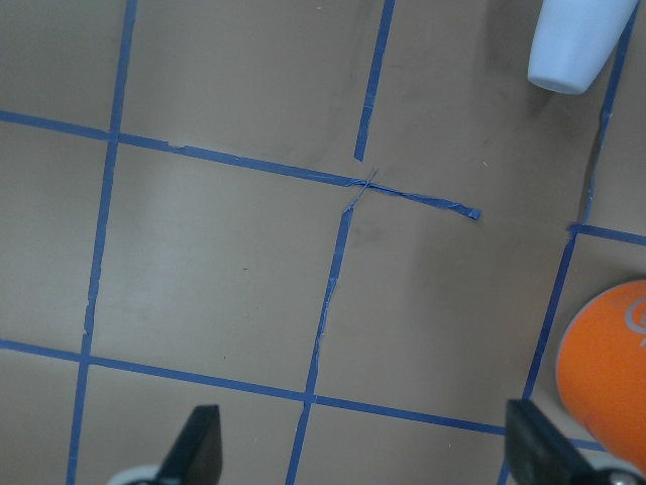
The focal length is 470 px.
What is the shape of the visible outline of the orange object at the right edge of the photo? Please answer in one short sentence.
The visible outline of the orange object is rounded.
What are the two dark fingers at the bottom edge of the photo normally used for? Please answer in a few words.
Gripping objects
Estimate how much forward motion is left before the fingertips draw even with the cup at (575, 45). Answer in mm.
Around 276 millimetres
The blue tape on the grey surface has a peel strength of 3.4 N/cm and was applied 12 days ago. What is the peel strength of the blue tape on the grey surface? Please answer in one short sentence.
The peel strength of the blue tape is 3.4 N/cm.
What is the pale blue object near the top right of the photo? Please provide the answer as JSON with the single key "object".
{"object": "cup"}
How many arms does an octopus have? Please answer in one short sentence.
An octopus has eight arms.
